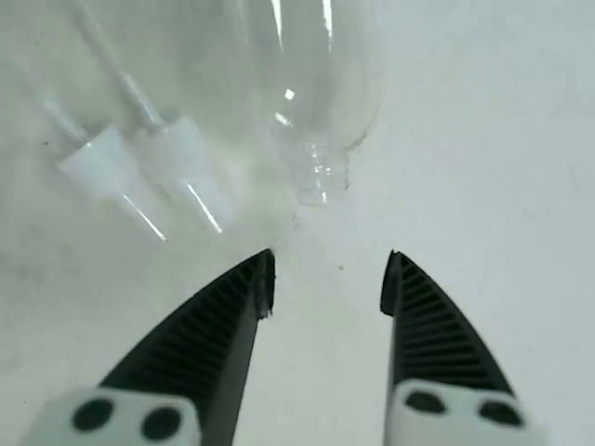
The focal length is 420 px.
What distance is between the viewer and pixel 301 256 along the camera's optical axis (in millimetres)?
195

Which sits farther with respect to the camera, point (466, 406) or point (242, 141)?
point (242, 141)

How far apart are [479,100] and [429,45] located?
0.101 ft

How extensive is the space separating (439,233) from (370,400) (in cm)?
10.2

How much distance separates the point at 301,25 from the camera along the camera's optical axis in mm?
159

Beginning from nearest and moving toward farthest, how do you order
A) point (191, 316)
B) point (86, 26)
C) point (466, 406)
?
point (466, 406)
point (191, 316)
point (86, 26)

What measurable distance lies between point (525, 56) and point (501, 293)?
110mm

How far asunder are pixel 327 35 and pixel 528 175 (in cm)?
10.5

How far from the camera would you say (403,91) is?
0.167m

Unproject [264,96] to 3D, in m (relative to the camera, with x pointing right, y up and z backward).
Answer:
(-0.017, 0.051, -0.168)

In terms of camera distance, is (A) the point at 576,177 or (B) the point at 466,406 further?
(A) the point at 576,177

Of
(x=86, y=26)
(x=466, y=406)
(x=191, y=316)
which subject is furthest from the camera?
(x=86, y=26)

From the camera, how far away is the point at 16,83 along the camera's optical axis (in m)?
0.161

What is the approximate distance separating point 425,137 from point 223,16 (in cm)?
9.2

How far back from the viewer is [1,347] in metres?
0.206

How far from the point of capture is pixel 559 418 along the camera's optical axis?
247mm

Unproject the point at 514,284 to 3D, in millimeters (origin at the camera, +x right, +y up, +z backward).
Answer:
(102, -30, -207)

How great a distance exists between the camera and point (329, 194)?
184 millimetres

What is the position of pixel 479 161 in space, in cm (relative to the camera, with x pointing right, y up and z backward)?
(7.4, 2.7, -18.0)

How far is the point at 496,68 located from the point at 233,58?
0.103 meters

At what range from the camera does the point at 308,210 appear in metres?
0.186

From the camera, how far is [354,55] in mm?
163
